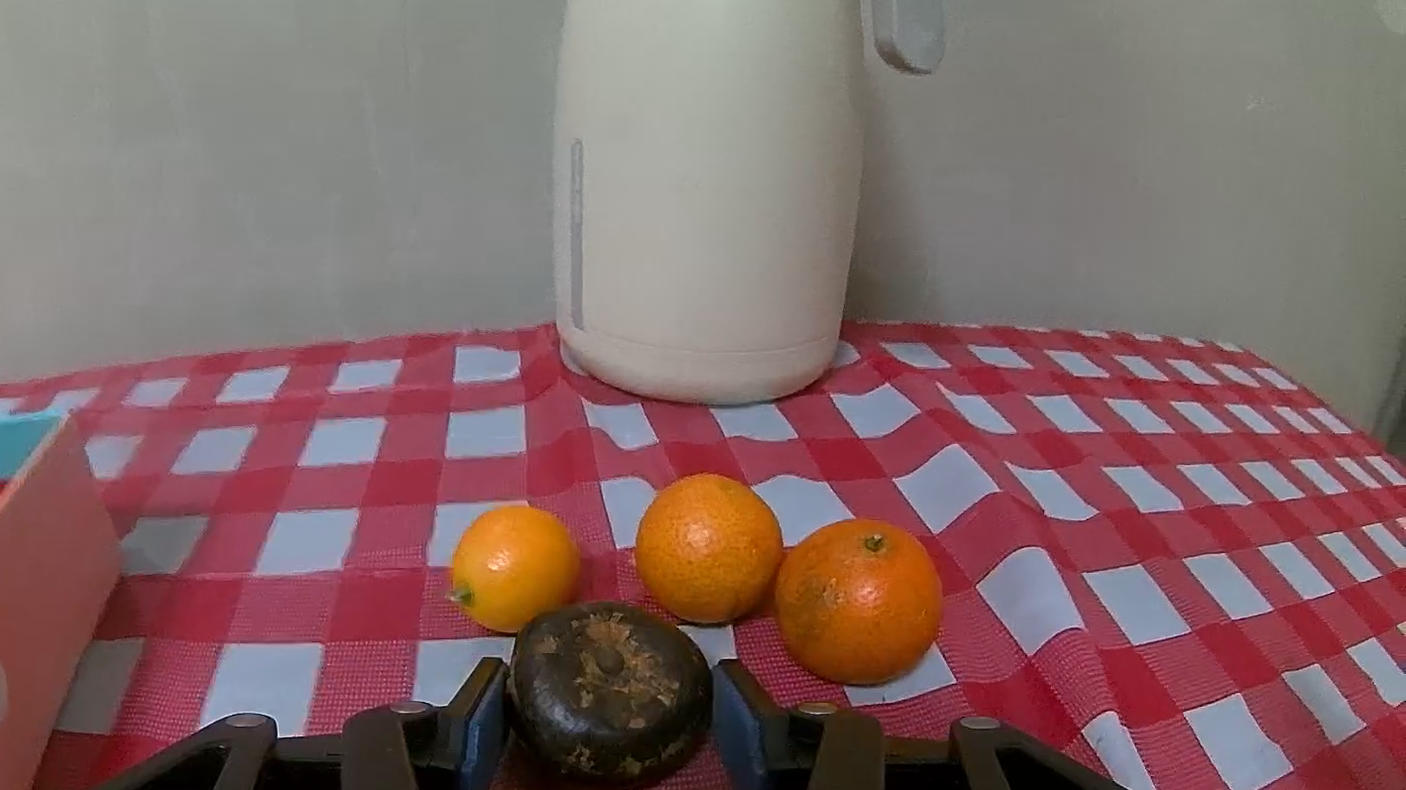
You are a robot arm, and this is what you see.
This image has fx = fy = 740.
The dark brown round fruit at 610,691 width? 3.7 centimeters
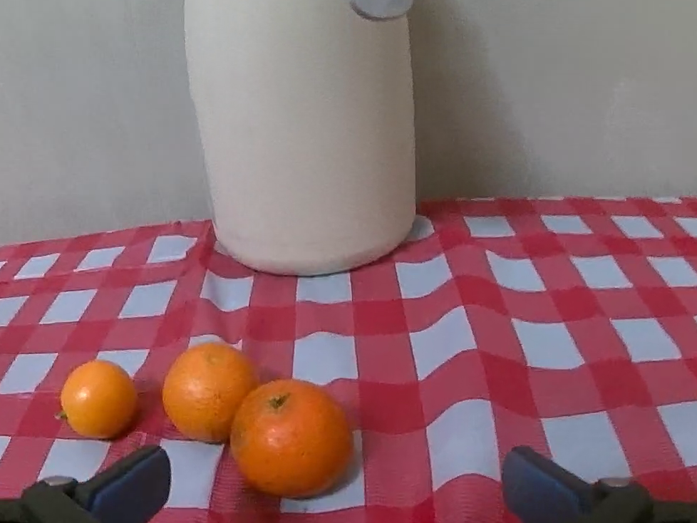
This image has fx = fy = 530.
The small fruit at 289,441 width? 4.0 centimeters
